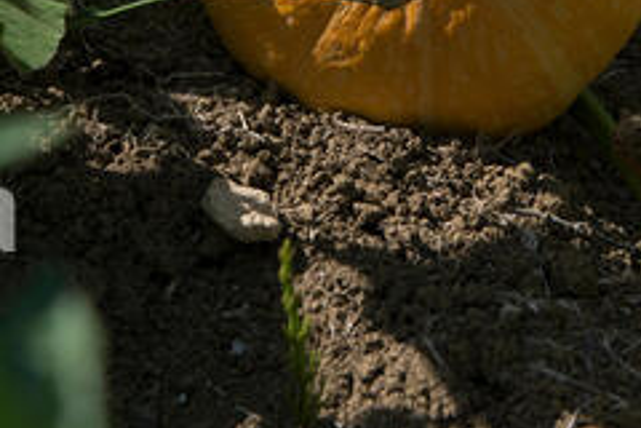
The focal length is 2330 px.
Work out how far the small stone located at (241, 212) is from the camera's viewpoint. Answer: 126.3 centimetres
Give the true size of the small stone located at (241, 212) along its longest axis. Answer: 4.5 centimetres
